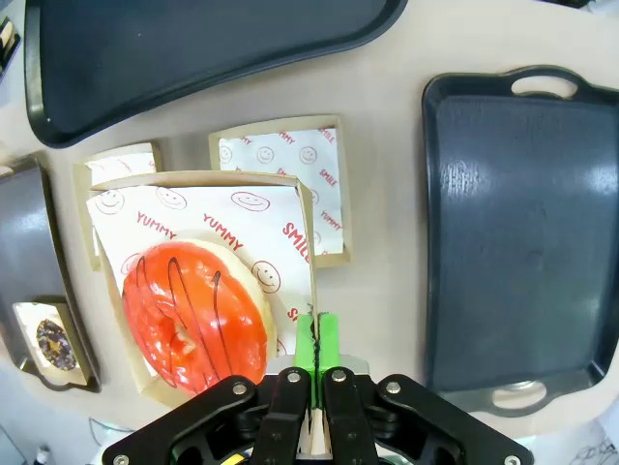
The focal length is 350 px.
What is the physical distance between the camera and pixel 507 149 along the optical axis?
0.32 m

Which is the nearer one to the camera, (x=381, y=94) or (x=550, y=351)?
(x=381, y=94)

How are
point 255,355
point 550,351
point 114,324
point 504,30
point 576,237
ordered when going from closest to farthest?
1. point 255,355
2. point 504,30
3. point 576,237
4. point 550,351
5. point 114,324

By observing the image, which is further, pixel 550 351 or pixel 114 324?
pixel 114 324

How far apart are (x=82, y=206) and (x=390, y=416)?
467 millimetres

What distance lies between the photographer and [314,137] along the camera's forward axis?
344 mm

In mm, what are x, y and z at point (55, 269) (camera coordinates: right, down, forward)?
(-389, 45, 436)

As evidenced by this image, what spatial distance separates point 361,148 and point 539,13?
0.27 meters

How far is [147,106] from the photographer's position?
340 mm

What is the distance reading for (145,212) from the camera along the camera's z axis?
15.5 centimetres

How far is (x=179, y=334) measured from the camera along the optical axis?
0.516ft

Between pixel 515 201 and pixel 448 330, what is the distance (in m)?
0.16

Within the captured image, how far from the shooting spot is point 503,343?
37.1 centimetres

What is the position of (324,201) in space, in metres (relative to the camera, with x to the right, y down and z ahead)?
(0.015, -0.041, 0.361)

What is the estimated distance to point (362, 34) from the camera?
0.943ft

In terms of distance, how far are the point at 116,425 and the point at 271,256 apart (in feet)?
2.00

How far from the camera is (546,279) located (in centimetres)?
34.4

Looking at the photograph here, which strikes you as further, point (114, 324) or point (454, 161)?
point (114, 324)

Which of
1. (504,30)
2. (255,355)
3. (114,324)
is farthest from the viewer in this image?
(114,324)

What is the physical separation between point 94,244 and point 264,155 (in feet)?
0.89

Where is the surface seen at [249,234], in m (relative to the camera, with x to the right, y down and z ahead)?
(-0.026, -0.002, 0.150)

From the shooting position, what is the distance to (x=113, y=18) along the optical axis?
32.7 cm

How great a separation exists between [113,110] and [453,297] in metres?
0.45
